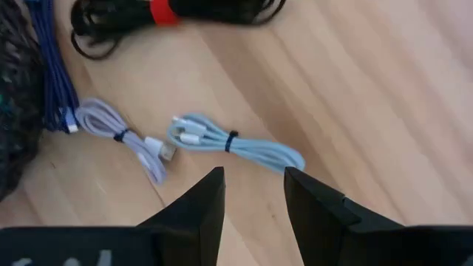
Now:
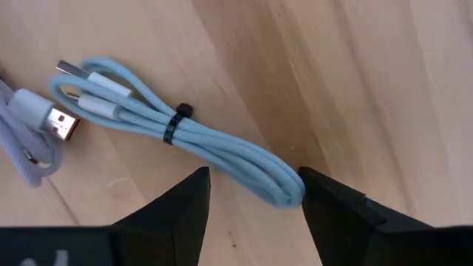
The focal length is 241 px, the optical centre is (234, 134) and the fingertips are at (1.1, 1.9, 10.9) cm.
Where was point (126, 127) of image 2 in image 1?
[204, 147]
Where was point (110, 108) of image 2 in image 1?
[197, 137]
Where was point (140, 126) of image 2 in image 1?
[211, 145]
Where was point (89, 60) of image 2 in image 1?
[185, 115]
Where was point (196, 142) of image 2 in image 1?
[243, 147]
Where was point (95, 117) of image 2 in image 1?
[187, 145]
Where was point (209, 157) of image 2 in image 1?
[251, 154]
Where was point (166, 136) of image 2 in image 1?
[226, 148]
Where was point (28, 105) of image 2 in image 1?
[152, 143]
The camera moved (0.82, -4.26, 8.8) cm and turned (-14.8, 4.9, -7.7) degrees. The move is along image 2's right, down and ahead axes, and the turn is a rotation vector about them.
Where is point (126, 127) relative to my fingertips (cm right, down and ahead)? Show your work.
Match in image 1: (204, 147)
Lens distortion: small
Corrected for the turn = (204, 147) rotated by (14.8, -4.9, 7.7) degrees = (185, 78)
Parallax in x = 185 - 126 = 59 px
Pixels from centre = 185 - 234 = -49 px
Depth = (focal length × move right - pixels from centre × move ahead) / parallax = (241 × 0.82 - (-49) × 8.8) / 59 = (197.62 - (-431.2)) / 59 = 628.82 / 59 = 10.7 cm
Right of the camera = (x - centre x) × depth / focal length = (126 - 234) × 10.7 / 241 = -4.8 cm
Down from the camera = (y - centre y) × depth / focal length = (127 - 134) × 10.7 / 241 = -0.3 cm
From the fingertips = (right, down, depth) - fingertips = (-4.8, -0.3, 10.7) - (1.1, 1.9, 10.9) = (-5.9, -2.2, -0.2) cm
Between the fingers? no
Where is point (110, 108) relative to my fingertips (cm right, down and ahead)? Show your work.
Match in image 1: (197, 137)
Lens distortion: small
Corrected for the turn = (197, 137) rotated by (14.8, -4.9, 7.7) degrees = (178, 66)
Parallax in x = 178 - 110 = 68 px
Pixels from centre = 178 - 234 = -56 px
Depth = (focal length × move right - pixels from centre × move ahead) / parallax = (241 × 0.82 - (-56) × 8.8) / 68 = (197.62 - (-492.8)) / 68 = 690.42 / 68 = 10.2 cm
Right of the camera = (x - centre x) × depth / focal length = (110 - 234) × 10.2 / 241 = -5.2 cm
Down from the camera = (y - centre y) × depth / focal length = (108 - 134) × 10.2 / 241 = -1.1 cm
From the fingertips = (right, down, depth) - fingertips = (-5.2, -1.1, 10.2) - (1.1, 1.9, 10.9) = (-6.3, -3.0, -0.7) cm
Between the fingers? no
